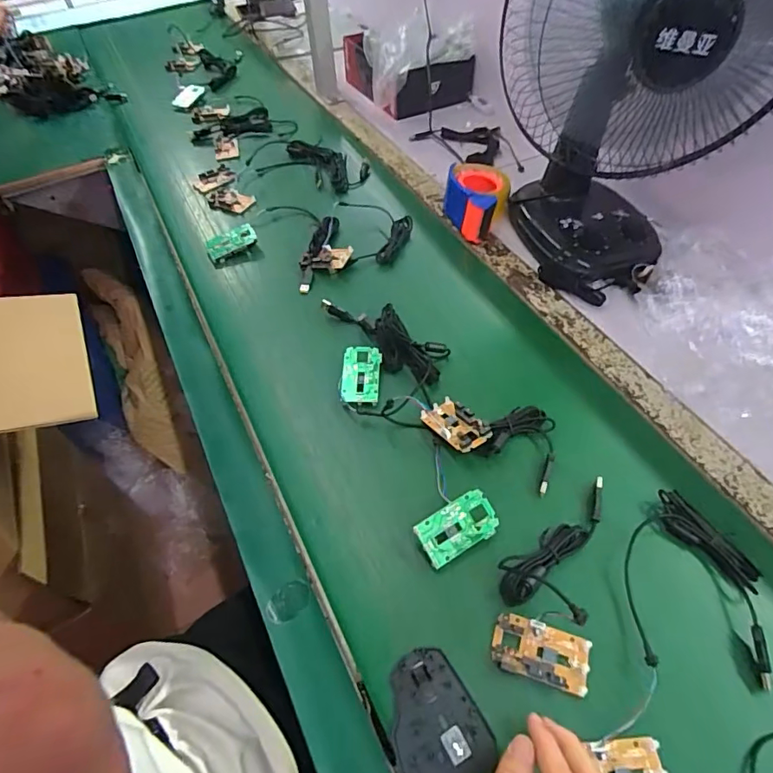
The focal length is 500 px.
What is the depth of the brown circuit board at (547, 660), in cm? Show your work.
Edge pixels: (491, 636), (590, 671)
Actual size ≈ 8.8 cm
Size in the image = sqrt((590 - 491)^2 + (671 - 636)^2) = 105 px
Depth = focal length * actual size / size in the image = 500 * 8.8 / 105 = 41.9 cm
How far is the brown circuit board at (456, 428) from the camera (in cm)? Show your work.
Edge pixels: (433, 405), (482, 445)
Actual size ≈ 7.0 cm
Size in the image = sqrt((482 - 433)^2 + (445 - 405)^2) = 63 px
Depth = focal length * actual size / size in the image = 500 * 7.0 / 63 = 55.6 cm
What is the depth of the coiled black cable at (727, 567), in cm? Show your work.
Edge pixels: (660, 489), (770, 689)
Actual size ≈ 20.5 cm
Size in the image = sqrt((770 - 660)^2 + (689 - 489)^2) = 228 px
Depth = focal length * actual size / size in the image = 500 * 20.5 / 228 = 45.0 cm
